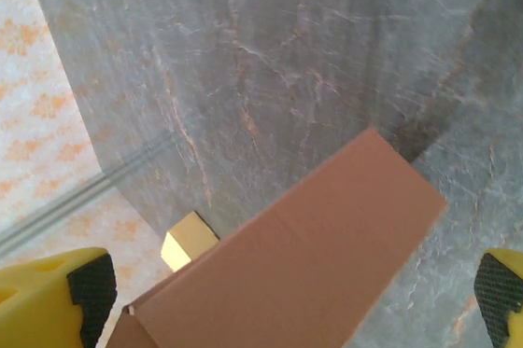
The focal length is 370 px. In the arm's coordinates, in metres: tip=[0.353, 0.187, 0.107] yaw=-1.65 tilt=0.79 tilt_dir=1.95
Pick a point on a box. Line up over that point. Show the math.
Box: pixel (290, 284)
Where the gripper would land: (450, 96)
Gap right in the picture: about -0.001 m
Gap up in the picture: about -0.015 m
Picture right, in the arm's axes = (cos(yaw), sin(yaw)) = (cos(-1.65), sin(-1.65)) = (-0.079, -0.997)
Picture up, in the arm's axes = (-sin(yaw), cos(yaw)) = (0.997, -0.079)
Move = gap right * picture right + gap up * picture up = -0.001 * (-0.079, -0.997) + (-0.015) * (0.997, -0.079) = (-0.015, 0.002) m
Target = tip + move = (0.353, 0.187) + (-0.015, 0.002) = (0.338, 0.189) m
Length of the move = sqrt((-0.015)^2 + 0.002^2) = 0.015 m
Lined up already (within 0.02 m)? 0.015 < 0.02, so yes
